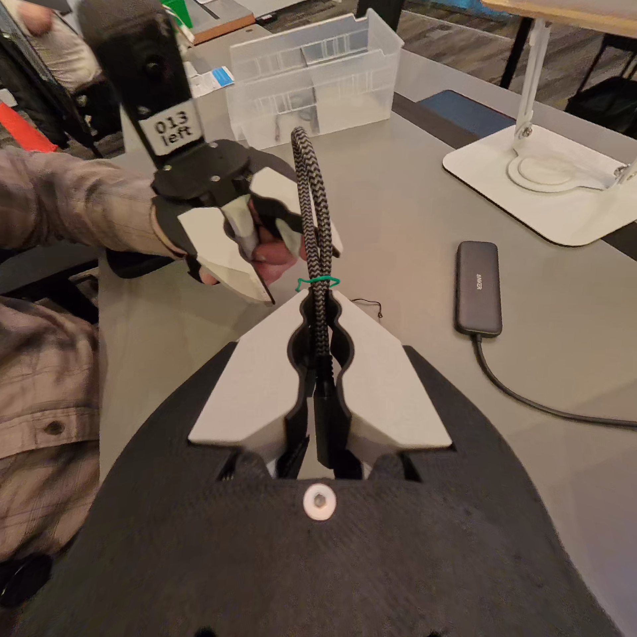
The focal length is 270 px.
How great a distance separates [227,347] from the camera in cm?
9.3

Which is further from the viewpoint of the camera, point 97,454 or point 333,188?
point 333,188

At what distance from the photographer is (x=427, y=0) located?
314.6cm

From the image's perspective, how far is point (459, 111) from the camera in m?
0.469

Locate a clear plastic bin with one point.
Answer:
(344, 69)

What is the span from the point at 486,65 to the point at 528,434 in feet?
10.354

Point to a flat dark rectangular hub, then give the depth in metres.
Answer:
[478, 288], 0.278 metres

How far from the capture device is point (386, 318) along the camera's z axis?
289 millimetres

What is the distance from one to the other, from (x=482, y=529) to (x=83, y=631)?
61 millimetres

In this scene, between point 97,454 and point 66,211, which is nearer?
point 97,454

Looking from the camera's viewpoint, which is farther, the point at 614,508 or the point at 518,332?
the point at 518,332

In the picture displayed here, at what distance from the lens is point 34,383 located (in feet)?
0.802

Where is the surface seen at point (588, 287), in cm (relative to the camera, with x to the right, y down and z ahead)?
(27.3, -3.2, 27.1)

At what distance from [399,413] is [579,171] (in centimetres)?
46.5

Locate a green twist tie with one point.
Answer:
(318, 279)

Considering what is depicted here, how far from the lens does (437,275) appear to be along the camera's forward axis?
306 millimetres

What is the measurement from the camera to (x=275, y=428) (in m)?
0.068

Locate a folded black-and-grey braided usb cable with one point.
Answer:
(312, 206)

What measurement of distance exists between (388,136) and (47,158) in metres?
0.487

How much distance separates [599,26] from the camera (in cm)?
22.8

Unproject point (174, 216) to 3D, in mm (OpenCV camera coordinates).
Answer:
(-98, -70, 182)
